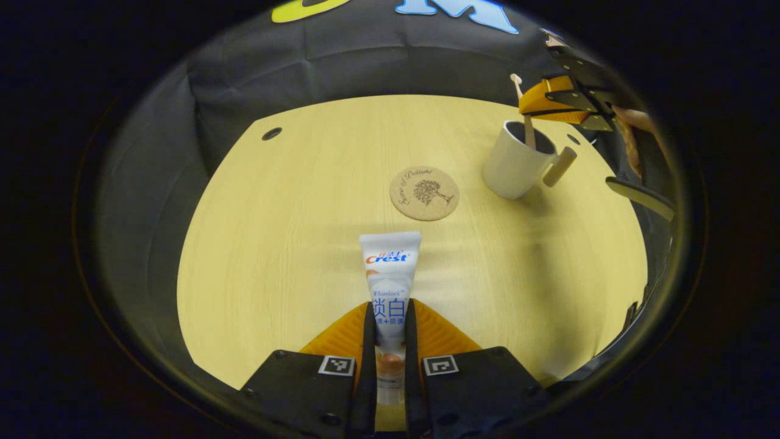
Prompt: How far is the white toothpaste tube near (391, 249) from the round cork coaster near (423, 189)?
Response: 13.9 cm

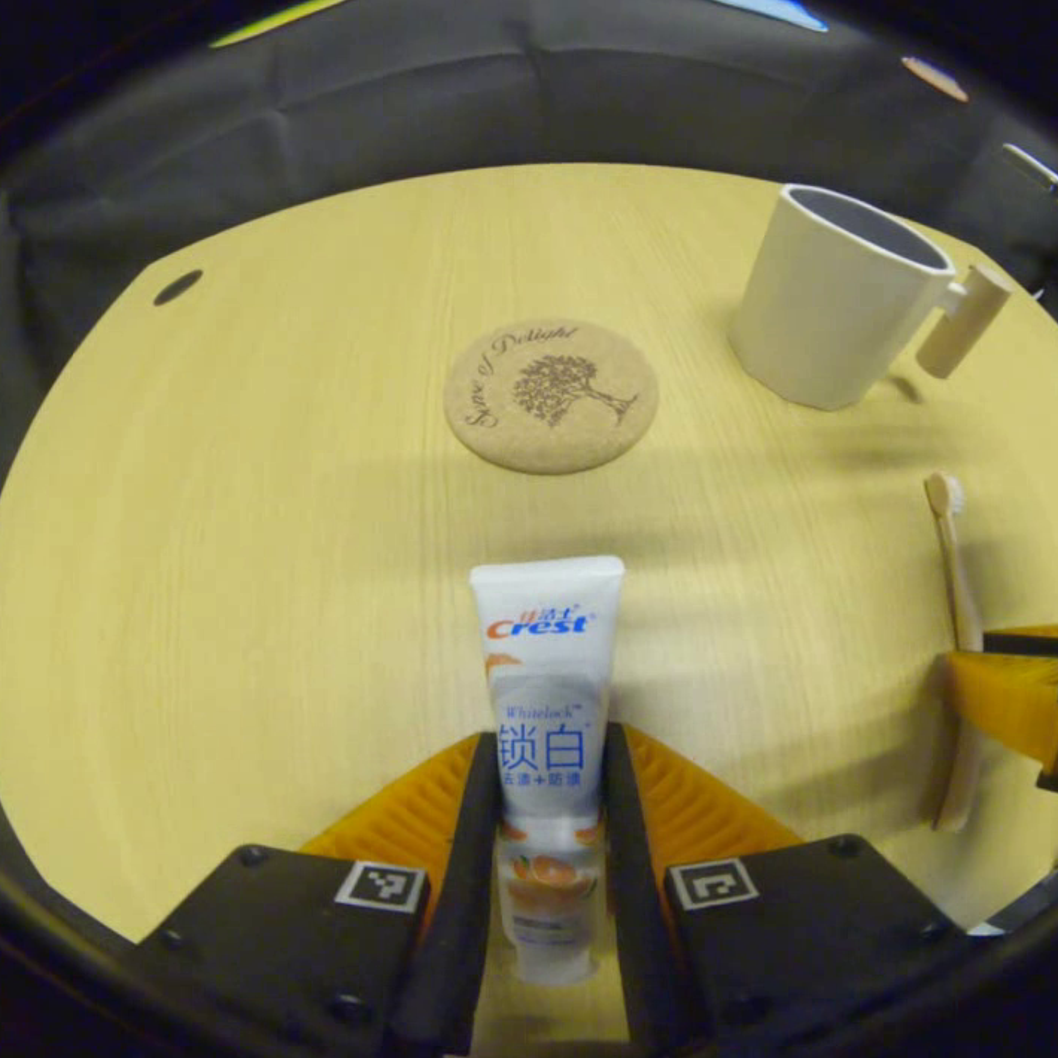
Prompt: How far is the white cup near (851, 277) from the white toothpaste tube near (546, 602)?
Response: 16.8 cm

